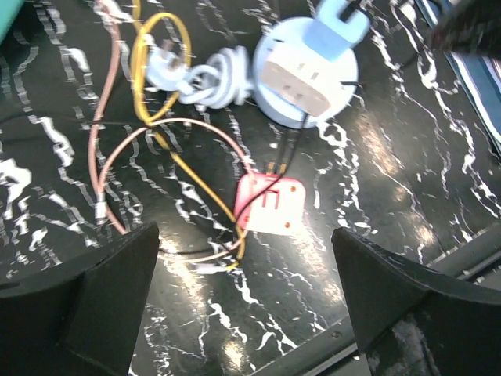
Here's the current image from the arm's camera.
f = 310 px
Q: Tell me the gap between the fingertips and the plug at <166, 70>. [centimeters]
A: 20 centimeters
